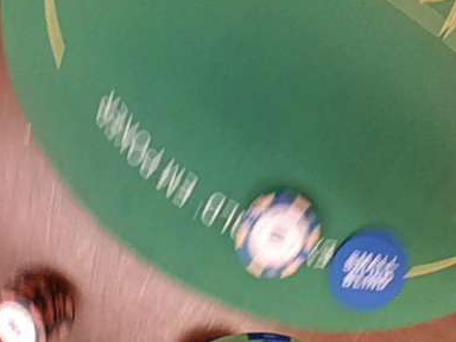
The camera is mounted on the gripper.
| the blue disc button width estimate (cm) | 5.0 |
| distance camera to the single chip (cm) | 20.5 |
